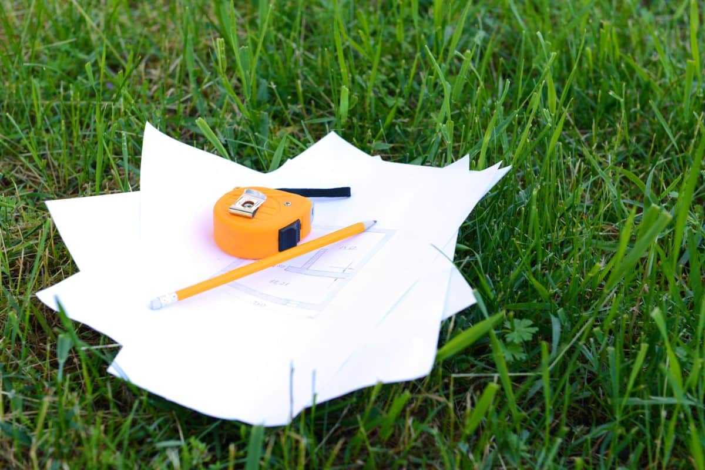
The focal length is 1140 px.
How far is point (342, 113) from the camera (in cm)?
102.1
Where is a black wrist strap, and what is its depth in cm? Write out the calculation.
Location: (318, 191)
Edges: (276, 188), (349, 192)
Apparent size = √((349 - 276)² + (192 - 188)²) = 73 px
Real size ≈ 6.0 cm
Distance = focal length × real size / apparent size = 1140 × 6.0 / 73 = 93.7 cm
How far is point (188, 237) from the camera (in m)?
0.88
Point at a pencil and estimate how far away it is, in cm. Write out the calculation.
Location: (259, 265)
Edges: (149, 307), (376, 221)
Apparent size = √((376 - 149)² + (307 - 221)²) = 243 px
Real size ≈ 17.7 cm
Distance = focal length × real size / apparent size = 1140 × 17.7 / 243 = 83.0 cm
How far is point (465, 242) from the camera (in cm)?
90.1
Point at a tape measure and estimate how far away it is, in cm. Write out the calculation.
Location: (265, 218)
Edges: (212, 234), (349, 194)
Apparent size = √((349 - 212)² + (234 - 194)²) = 143 px
Real size ≈ 10.8 cm
Distance = focal length × real size / apparent size = 1140 × 10.8 / 143 = 86.1 cm
